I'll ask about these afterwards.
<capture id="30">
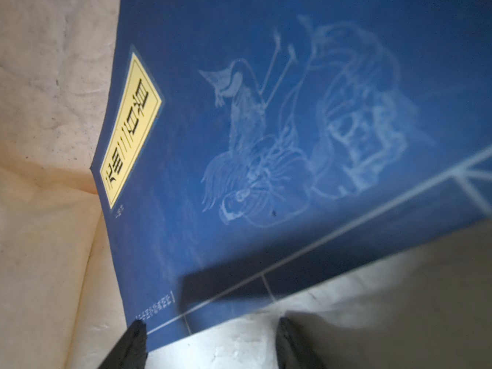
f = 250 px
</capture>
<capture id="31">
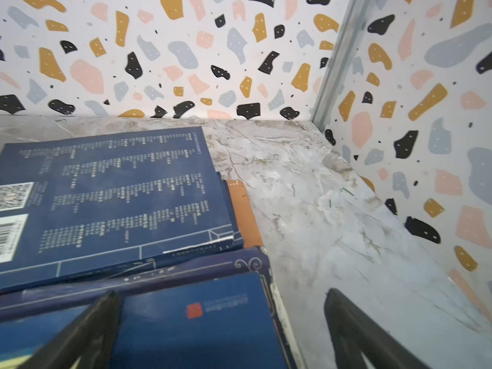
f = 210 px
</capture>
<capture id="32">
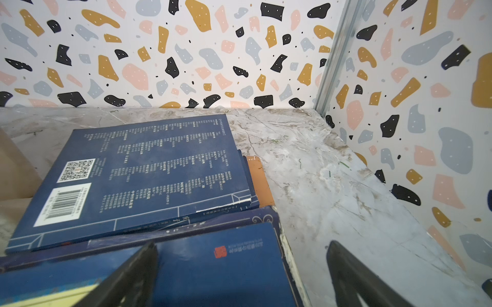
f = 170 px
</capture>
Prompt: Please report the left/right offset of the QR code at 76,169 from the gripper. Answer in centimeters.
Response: Looks like 16.5 cm to the left.

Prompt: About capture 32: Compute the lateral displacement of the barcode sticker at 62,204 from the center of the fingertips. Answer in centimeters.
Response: 15.4 cm to the left, roughly.

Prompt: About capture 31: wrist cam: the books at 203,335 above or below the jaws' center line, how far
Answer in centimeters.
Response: 1.1 cm down relative to the gripper axis.

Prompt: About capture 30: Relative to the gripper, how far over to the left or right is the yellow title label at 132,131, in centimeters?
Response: 4.2 cm to the left or so.

